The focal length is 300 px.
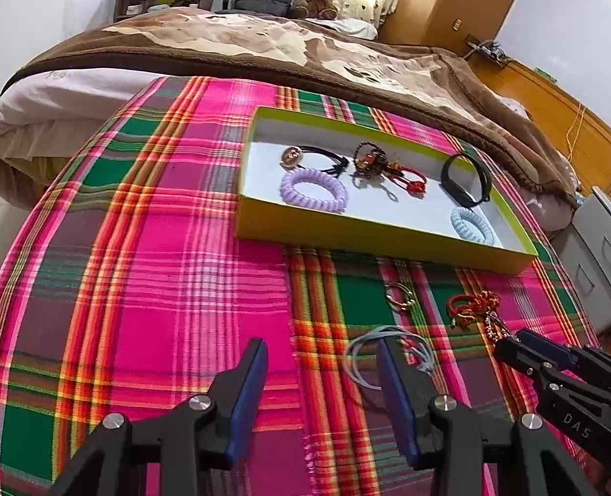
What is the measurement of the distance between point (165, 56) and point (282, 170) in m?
0.445

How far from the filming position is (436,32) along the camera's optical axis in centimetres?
149.4

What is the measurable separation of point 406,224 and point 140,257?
0.206 metres

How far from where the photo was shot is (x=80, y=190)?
0.181 meters

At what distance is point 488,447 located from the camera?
5.7cm

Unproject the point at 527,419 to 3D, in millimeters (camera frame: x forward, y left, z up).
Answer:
(57, -62, -48)

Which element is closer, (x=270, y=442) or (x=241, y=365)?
(x=241, y=365)

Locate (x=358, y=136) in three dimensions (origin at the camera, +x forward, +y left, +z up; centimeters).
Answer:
(30.0, -5.4, 11.7)

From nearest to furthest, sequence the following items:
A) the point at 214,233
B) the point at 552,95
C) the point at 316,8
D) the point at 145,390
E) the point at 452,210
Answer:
the point at 145,390 → the point at 214,233 → the point at 452,210 → the point at 552,95 → the point at 316,8

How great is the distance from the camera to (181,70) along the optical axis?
1.526ft

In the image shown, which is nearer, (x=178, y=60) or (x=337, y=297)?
(x=337, y=297)

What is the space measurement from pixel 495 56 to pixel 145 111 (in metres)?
2.049

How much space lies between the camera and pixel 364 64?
1.006m

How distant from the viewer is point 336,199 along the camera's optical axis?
0.760ft

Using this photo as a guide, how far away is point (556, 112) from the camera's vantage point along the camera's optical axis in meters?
1.034

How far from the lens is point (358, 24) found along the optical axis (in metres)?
1.891

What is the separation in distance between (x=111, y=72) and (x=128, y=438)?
0.608 metres

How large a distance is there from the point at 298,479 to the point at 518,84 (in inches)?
79.68

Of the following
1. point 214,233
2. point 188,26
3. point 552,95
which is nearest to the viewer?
point 214,233

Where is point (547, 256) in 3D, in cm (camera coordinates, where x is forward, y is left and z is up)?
(30.9, -32.2, -0.5)

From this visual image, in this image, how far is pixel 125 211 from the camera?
182 millimetres

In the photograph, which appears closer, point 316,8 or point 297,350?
point 297,350

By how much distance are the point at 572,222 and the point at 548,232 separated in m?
0.122
